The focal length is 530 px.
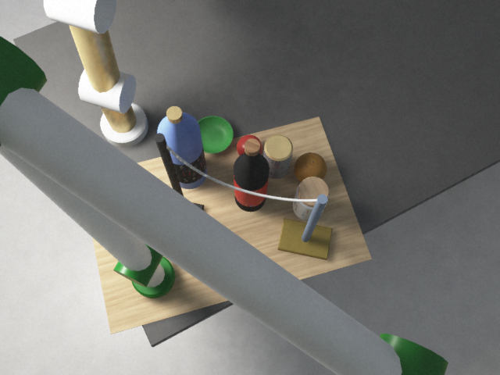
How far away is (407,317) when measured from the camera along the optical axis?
1917mm

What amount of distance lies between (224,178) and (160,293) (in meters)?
0.319

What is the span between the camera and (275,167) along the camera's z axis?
123.9 cm

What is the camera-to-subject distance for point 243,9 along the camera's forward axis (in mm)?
1489

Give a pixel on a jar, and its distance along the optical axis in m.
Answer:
[308, 192], 1.177 m

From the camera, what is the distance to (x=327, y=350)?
0.509 m

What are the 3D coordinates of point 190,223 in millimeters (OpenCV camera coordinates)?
(-54, 33, 476)

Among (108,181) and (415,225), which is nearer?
(108,181)

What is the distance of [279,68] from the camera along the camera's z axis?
1425 millimetres

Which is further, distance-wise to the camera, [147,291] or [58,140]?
[147,291]

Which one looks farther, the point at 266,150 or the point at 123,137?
the point at 123,137

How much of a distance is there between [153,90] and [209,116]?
0.587ft

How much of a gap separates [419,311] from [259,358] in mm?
601

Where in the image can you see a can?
[278,155]

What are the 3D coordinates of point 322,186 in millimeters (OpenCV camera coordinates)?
(161, -3, 1182)

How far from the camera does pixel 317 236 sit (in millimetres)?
1248

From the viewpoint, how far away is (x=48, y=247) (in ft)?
6.529

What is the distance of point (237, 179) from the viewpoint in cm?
111.2

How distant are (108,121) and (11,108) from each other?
86.6cm
